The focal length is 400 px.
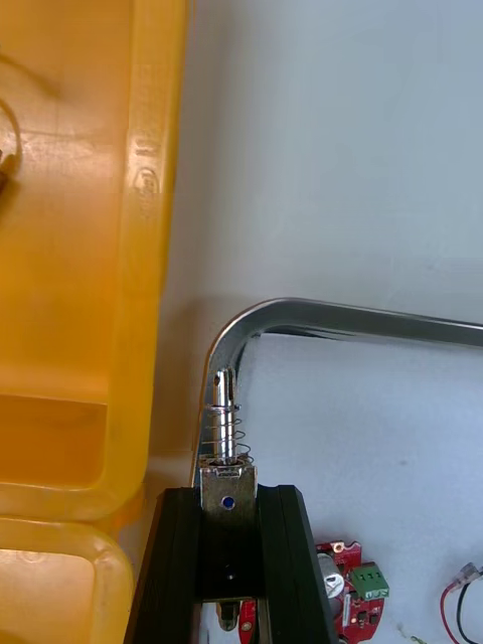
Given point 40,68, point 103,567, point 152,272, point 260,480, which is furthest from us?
point 260,480

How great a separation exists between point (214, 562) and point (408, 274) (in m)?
0.176

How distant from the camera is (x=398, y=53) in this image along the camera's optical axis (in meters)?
0.192

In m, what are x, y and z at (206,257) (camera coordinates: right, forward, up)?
(-0.013, 0.205, 0.029)

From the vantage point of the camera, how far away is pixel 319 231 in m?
0.206

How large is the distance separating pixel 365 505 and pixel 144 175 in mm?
217

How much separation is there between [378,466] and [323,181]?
0.162 meters

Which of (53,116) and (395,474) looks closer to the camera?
(53,116)

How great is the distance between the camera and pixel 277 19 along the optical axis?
0.187 m

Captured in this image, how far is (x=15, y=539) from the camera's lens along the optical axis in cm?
15.6

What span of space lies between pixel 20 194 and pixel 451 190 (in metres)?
0.220

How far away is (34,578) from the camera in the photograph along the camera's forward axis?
0.760ft

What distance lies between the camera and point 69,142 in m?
0.191

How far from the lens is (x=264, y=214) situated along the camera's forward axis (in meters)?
0.203

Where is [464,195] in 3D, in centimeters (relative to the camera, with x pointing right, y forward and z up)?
(12.3, 20.6, 6.1)

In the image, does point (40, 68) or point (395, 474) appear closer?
point (40, 68)

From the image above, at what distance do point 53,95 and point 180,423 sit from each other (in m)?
0.178

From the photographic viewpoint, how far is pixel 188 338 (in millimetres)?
212

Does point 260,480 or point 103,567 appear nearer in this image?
point 103,567

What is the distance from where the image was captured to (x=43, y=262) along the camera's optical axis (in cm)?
20.0

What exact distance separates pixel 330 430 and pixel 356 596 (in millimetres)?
107

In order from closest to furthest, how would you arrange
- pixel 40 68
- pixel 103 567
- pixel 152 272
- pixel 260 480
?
pixel 152 272, pixel 103 567, pixel 40 68, pixel 260 480

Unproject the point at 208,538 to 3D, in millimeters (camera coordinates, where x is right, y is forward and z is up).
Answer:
(-5, 91, -53)
